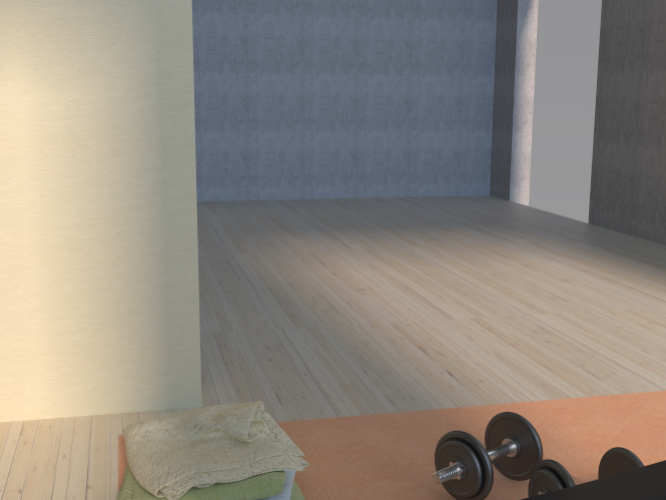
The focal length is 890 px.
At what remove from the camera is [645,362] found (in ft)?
10.7

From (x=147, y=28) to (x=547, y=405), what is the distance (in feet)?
5.44

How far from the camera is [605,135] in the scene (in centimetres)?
644

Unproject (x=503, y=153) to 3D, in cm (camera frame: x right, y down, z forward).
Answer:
(157, -89, 819)

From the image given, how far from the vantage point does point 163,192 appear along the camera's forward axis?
2.63 metres

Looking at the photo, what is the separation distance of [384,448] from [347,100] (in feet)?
19.4

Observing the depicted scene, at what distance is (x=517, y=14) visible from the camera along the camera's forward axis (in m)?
7.81

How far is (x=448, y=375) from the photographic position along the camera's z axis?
122 inches

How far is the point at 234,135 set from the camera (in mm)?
7877

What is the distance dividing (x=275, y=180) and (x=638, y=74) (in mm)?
3328

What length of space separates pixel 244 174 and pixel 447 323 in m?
4.47

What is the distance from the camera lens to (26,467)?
2317 mm

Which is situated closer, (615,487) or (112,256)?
(615,487)

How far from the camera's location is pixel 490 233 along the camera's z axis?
6183mm

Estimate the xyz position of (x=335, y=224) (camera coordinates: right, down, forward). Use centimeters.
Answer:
(2, -18, 656)

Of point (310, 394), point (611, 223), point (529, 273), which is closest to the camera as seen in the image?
point (310, 394)

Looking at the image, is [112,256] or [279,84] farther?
[279,84]

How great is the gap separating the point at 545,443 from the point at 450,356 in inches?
33.7

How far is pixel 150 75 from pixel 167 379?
911 mm

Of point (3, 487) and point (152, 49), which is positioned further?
point (152, 49)

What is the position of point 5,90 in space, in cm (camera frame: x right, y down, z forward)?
(-91, -44, 248)

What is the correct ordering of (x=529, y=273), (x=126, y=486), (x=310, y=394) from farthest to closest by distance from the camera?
(x=529, y=273), (x=310, y=394), (x=126, y=486)

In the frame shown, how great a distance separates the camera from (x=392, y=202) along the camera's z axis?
7882mm
